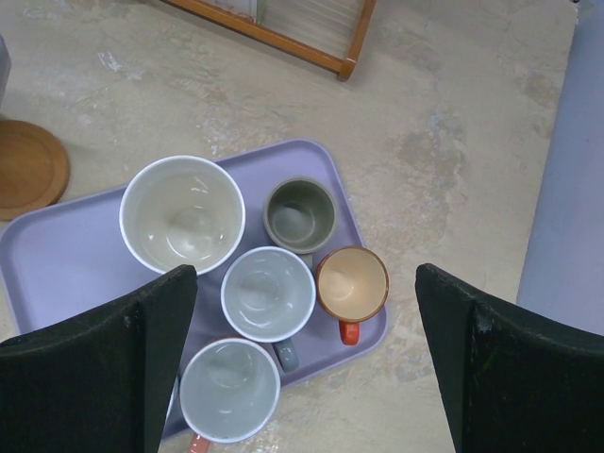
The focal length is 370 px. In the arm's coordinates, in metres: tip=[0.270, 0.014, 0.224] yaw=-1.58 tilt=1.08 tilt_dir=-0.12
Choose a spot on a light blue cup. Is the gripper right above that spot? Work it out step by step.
Light blue cup: at (267, 292)
Spot straight below the gripper: (264, 285)
Offset right in the picture ~ 0.003 m
Offset up in the picture ~ -0.006 m
Picture right, in the arm's axes = (cos(yaw), sin(yaw)) = (cos(-1.58), sin(-1.58)) = (-0.009, -1.000)
Picture up, in the arm's axes = (-sin(yaw), cos(yaw)) = (1.000, -0.009)
Move = offset right * picture right + offset up * picture up = 0.003 * (-0.009, -1.000) + (-0.006) * (1.000, -0.009) = (-0.006, -0.003) m
Target = tip + move = (0.270, 0.014) + (-0.006, -0.003) = (0.264, 0.011) m
Length of the move = sqrt((-0.006)**2 + (-0.003)**2) = 0.007 m
Lined up (within 0.02 m)? 0.007 < 0.02, so yes
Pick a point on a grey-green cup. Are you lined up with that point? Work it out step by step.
Grey-green cup: at (300, 211)
Spot straight below the gripper: (264, 285)
Offset right in the picture ~ 0.033 m
Offset up in the picture ~ 0.071 m
Picture right, in the arm's axes = (cos(yaw), sin(yaw)) = (cos(-1.58), sin(-1.58)) = (-0.009, -1.000)
Picture up, in the arm's axes = (-sin(yaw), cos(yaw)) = (1.000, -0.009)
Move = offset right * picture right + offset up * picture up = 0.033 * (-0.009, -1.000) + 0.071 * (1.000, -0.009) = (0.071, -0.034) m
Target = tip + move = (0.270, 0.014) + (0.071, -0.034) = (0.341, -0.020) m
Length of the move = sqrt(0.071**2 + (-0.034)**2) = 0.079 m
Lined up (within 0.02 m)? 0.079 >= 0.02, so no
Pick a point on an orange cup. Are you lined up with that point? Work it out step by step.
Orange cup: at (353, 283)
Spot straight below the gripper: (264, 285)
Offset right in the picture ~ 0.086 m
Offset up in the picture ~ 0.002 m
Picture right, in the arm's axes = (cos(yaw), sin(yaw)) = (cos(-1.58), sin(-1.58)) = (-0.009, -1.000)
Picture up, in the arm's axes = (-sin(yaw), cos(yaw)) = (1.000, -0.009)
Move = offset right * picture right + offset up * picture up = 0.086 * (-0.009, -1.000) + 0.002 * (1.000, -0.009) = (0.001, -0.086) m
Target = tip + move = (0.270, 0.014) + (0.001, -0.086) = (0.271, -0.072) m
Length of the move = sqrt(0.001**2 + (-0.086)**2) = 0.086 m
Lined up (within 0.02 m)? 0.086 >= 0.02, so no
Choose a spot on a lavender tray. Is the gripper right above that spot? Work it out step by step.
Lavender tray: at (68, 263)
Spot straight below the gripper: (264, 285)
Offset right in the picture ~ -0.172 m
Offset up in the picture ~ 0.018 m
Picture right, in the arm's axes = (cos(yaw), sin(yaw)) = (cos(-1.58), sin(-1.58)) = (-0.009, -1.000)
Picture up, in the arm's axes = (-sin(yaw), cos(yaw)) = (1.000, -0.009)
Move = offset right * picture right + offset up * picture up = -0.172 * (-0.009, -1.000) + 0.018 * (1.000, -0.009) = (0.020, 0.172) m
Target = tip + move = (0.270, 0.014) + (0.020, 0.172) = (0.290, 0.186) m
Length of the move = sqrt(0.020**2 + 0.172**2) = 0.173 m
Lined up (within 0.02 m)? 0.173 >= 0.02, so no
